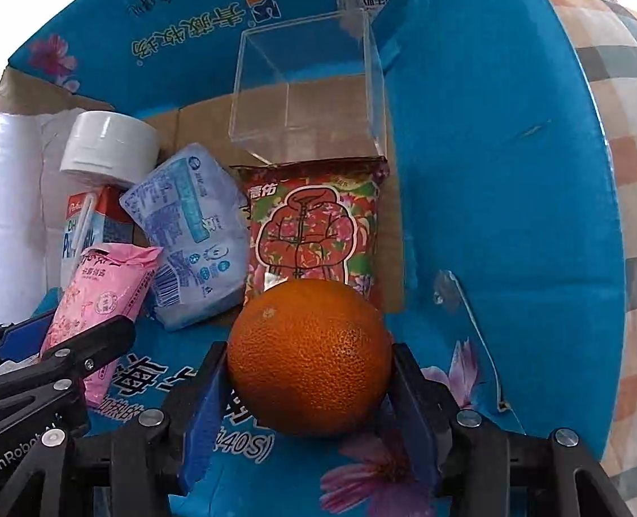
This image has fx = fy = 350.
Does the camera see the point at column 515, row 447 at a greater distance than the orange at column 310, row 356?
Answer: No.
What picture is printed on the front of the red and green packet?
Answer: A red floral jacket
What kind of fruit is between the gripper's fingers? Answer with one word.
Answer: Orange
Tell which is farther away: the point at column 172, row 424 or the point at column 248, row 384.
Answer: The point at column 248, row 384.
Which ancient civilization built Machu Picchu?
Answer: Machu Picchu was built by the Inca in the fifteenth century.
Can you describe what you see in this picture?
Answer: A black gripper is around an orange above a blue surface printed with flowers and writing, with small packets, a white roll and a clear plastic box nearby.
